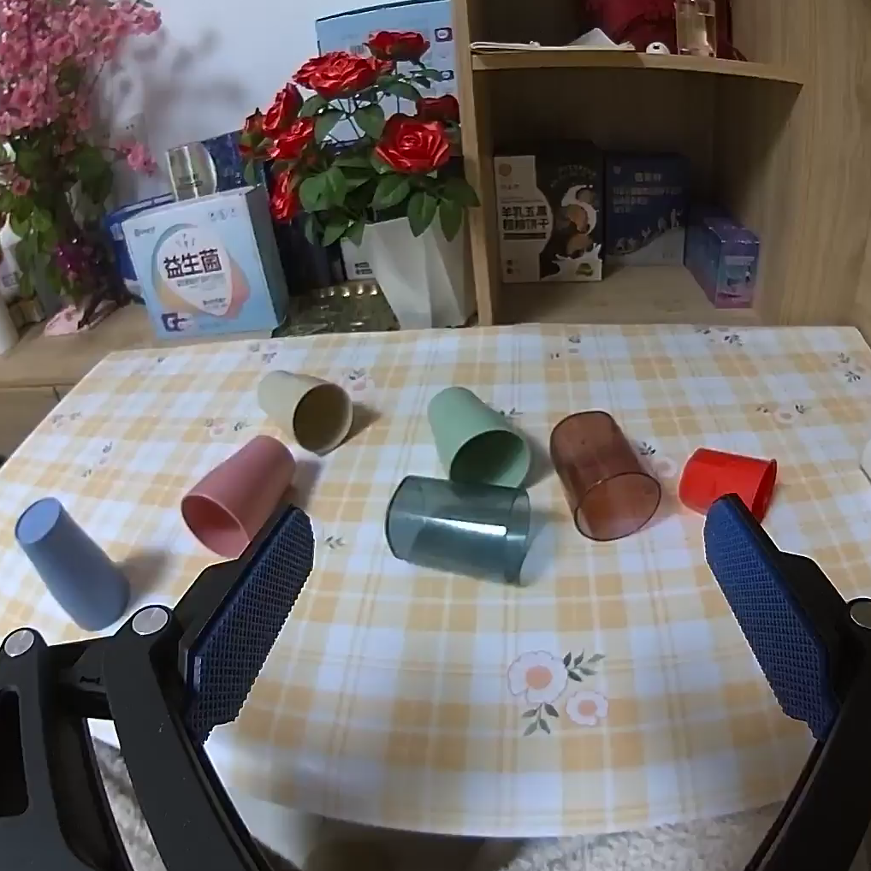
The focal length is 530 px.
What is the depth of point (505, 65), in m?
0.524
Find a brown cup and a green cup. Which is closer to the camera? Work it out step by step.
Brown cup: at (609, 490), depth: about 36.6 cm
Green cup: at (467, 417), depth: about 43.8 cm
Depths: 36.6 < 43.8
Closer to the camera: brown cup
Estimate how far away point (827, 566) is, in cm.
34.0
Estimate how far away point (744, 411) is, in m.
0.518
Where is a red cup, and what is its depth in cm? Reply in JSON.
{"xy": [709, 475], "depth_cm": 38.2}
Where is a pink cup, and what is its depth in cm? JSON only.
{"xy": [234, 498], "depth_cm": 36.7}
